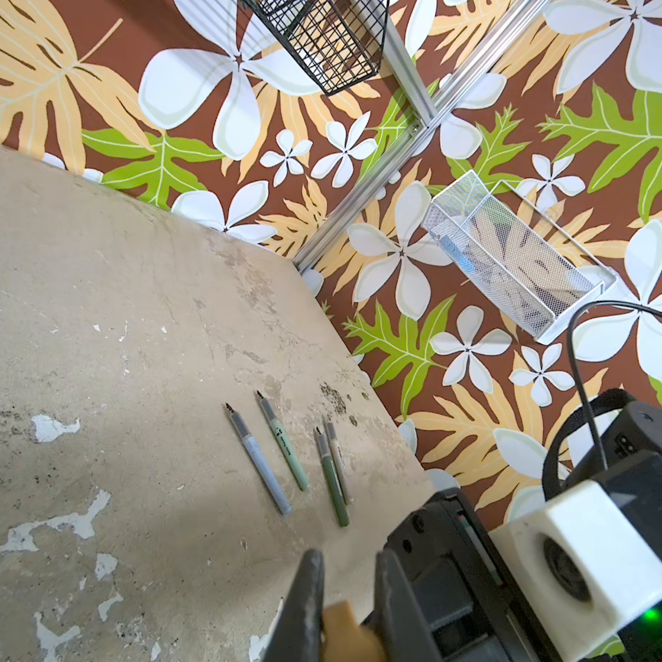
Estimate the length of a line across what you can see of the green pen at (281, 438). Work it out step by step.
True size ≈ 11.9 cm
Endpoints: (260, 392), (306, 490)
Size in the image = √((306 − 260)² + (490 − 392)²) = 108 px
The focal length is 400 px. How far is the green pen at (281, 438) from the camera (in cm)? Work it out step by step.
Distance from the camera = focal length × true size ÷ size in the image = 400 × 11.9 ÷ 108 = 44.1 cm
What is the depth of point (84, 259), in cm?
40.6
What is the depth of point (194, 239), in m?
0.602
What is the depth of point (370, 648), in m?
0.065
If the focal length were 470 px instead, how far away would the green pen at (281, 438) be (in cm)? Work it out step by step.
Distance from the camera = focal length × true size ÷ size in the image = 470 × 11.9 ÷ 108 = 51.8 cm
